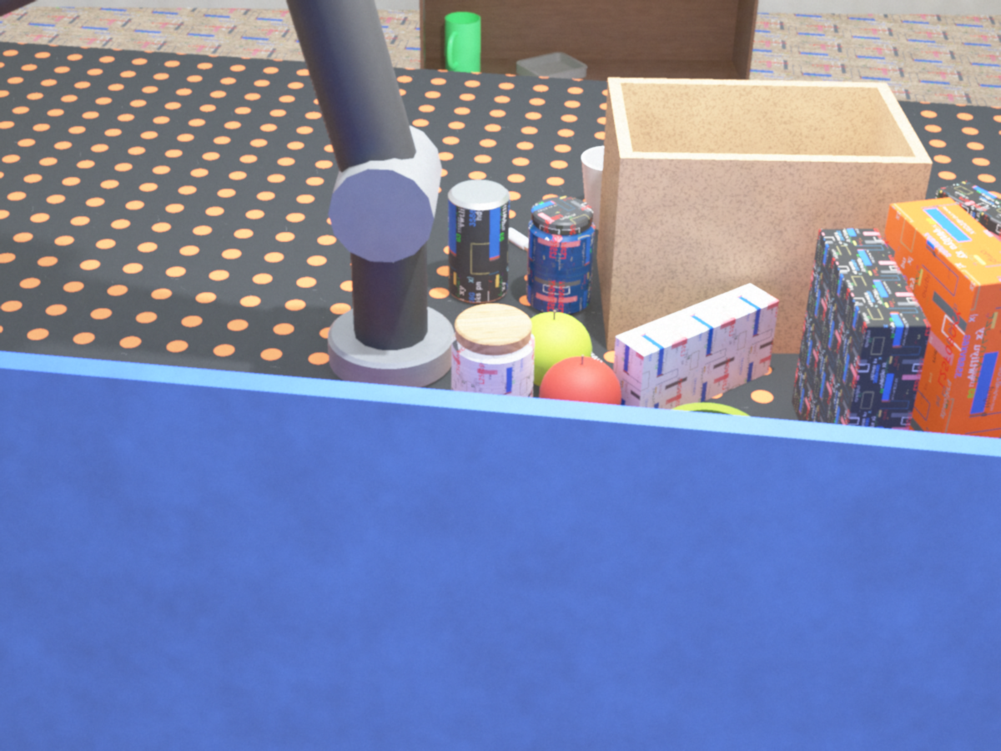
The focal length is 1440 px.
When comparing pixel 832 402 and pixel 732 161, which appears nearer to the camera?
pixel 832 402

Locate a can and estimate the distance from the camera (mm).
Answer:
[478,241], 1528 mm

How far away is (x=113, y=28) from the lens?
4.534 meters

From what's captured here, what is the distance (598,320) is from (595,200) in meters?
0.210

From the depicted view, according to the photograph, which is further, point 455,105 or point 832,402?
point 455,105

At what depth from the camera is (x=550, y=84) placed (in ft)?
6.890

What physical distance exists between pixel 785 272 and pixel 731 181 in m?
0.119

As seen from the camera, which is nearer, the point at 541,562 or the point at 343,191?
the point at 541,562

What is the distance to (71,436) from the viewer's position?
3.381 ft

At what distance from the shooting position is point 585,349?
1.410 m

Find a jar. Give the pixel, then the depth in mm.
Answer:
(493, 351), 1315 mm

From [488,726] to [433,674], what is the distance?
2.64 inches

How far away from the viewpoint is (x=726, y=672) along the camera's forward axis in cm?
107.5

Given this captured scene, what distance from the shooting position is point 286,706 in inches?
45.54

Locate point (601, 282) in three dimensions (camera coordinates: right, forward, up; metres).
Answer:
(0.112, 1.600, 0.104)

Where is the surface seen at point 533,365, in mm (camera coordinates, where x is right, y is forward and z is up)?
(31, 1360, 9)

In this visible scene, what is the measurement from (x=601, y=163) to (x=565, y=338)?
402 mm

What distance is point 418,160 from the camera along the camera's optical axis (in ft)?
4.408

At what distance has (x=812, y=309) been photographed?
1.345m
